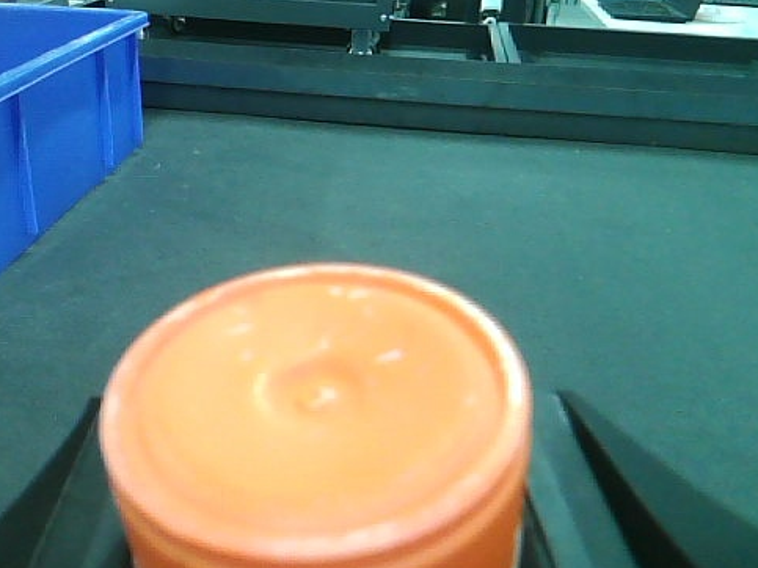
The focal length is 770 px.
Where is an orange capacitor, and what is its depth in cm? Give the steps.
Location: (313, 400)
Edge pixels: (101, 450), (531, 450)
Size in the image = 531 − 101 = 430 px
Real size ≈ 4.5 cm
Depth = focal length × real size ÷ size in the image = 770 × 4.5 ÷ 430 = 8.1 cm
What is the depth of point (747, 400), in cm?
57.0
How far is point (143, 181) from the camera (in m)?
0.914
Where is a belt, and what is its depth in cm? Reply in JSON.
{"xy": [604, 275], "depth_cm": 74.0}
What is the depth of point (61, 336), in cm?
61.9
